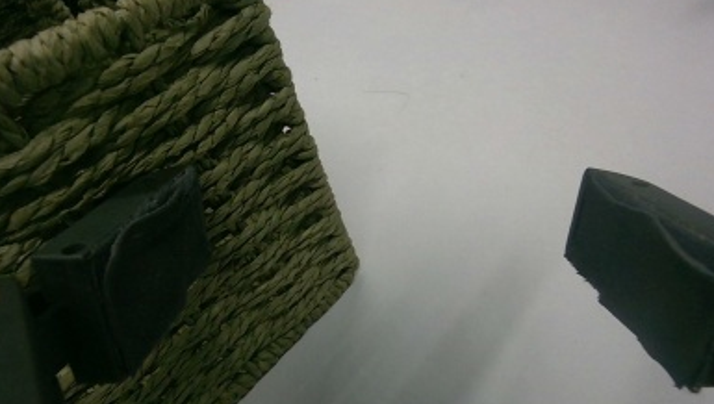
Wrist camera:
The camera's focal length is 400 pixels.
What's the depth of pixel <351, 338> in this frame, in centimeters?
The range from the camera to pixel <351, 338> is 14.8 cm.

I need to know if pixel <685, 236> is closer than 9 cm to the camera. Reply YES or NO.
YES.

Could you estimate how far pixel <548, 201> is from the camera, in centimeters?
The distance from the camera to pixel <548, 201> is 17.2 cm.

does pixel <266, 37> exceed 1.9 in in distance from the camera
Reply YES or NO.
YES.

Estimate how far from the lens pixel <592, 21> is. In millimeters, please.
Pixel <592, 21> lies at roughly 266 mm from the camera.

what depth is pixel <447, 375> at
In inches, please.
In camera coordinates, pixel <447, 375> has a depth of 5.2 in.

